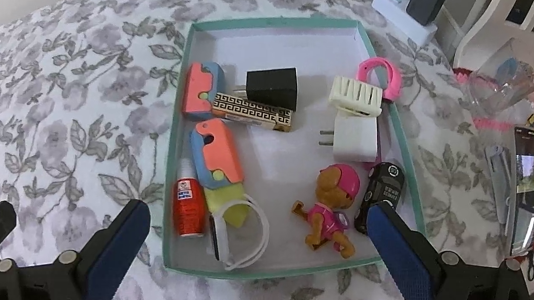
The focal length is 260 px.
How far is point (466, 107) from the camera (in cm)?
28.7
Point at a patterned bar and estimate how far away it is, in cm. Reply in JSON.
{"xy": [251, 110], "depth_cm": 25.7}
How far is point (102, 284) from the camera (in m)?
0.061
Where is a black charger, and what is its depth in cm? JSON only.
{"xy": [272, 84], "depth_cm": 25.3}
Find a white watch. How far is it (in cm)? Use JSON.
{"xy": [239, 229], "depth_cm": 22.3}
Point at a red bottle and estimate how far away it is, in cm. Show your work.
Location: (189, 207)
Edges: (173, 197), (205, 197)
Apparent span = 205 − 173 = 32 px
Real span ≈ 2.8 cm
Depth = focal length × real span ÷ apparent span = 260 × 2.8 ÷ 32 = 22.8 cm
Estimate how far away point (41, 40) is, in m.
0.389
